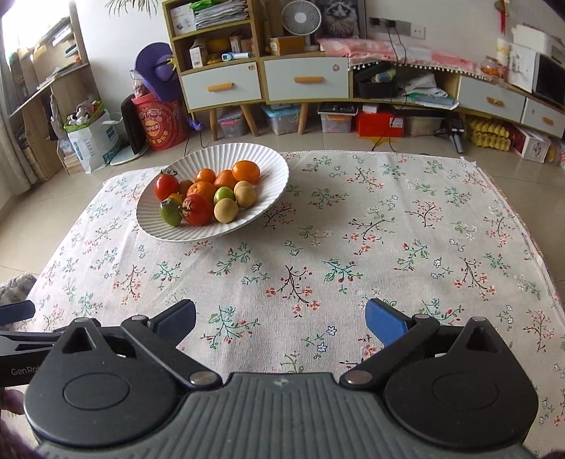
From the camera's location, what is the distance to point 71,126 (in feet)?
3.530

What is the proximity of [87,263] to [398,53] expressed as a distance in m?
1.268

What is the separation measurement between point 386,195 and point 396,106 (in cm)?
94.2

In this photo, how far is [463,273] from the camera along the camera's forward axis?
9.32 inches

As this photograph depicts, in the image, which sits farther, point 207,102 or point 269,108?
point 269,108

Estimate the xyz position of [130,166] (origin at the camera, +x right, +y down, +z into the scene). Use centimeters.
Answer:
(-83.6, -40.7, 125.5)

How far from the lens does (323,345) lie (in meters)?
0.215

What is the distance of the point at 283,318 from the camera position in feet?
0.777

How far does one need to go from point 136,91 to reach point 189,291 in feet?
4.578

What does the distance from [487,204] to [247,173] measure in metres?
0.357

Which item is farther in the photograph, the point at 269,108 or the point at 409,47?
the point at 269,108

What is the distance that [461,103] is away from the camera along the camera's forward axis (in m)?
0.903

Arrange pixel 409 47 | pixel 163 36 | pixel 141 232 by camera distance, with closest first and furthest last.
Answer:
1. pixel 141 232
2. pixel 409 47
3. pixel 163 36

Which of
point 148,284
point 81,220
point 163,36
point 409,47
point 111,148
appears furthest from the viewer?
point 111,148

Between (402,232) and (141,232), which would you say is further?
(141,232)

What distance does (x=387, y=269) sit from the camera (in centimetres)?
25.8

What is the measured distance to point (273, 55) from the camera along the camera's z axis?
93.5cm

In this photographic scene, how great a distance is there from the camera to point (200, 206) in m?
0.290

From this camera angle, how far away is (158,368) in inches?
2.19

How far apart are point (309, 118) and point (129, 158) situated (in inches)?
40.43

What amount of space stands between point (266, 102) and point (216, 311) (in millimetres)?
1084

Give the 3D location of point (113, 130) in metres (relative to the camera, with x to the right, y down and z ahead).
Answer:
(-1.055, -0.692, 1.312)

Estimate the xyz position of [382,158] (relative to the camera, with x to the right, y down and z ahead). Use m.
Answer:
(0.169, -0.135, 0.399)
